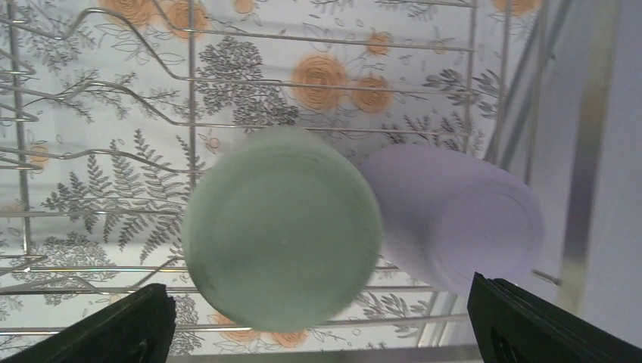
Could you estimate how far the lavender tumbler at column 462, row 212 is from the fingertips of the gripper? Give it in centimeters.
Approximately 6.5 centimeters.

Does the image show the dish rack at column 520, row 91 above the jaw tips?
Yep.

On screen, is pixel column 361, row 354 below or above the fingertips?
In the image, pixel column 361, row 354 is below the fingertips.

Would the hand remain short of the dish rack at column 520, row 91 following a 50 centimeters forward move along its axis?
nope

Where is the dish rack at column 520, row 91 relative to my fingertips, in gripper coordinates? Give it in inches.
The gripper should go 6.0 inches to the right, 1.1 inches up and 7.9 inches forward.

